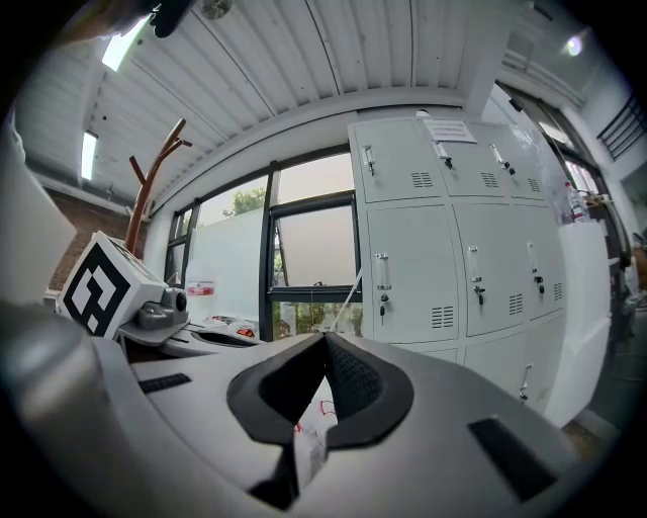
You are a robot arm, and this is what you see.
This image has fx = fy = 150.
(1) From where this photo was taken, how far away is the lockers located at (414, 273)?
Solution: 40.8 cm
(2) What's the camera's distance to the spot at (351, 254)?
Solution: 129.5 cm
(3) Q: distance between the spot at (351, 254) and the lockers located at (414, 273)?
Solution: 89.0 cm
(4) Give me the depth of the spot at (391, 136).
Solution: 50.8 cm
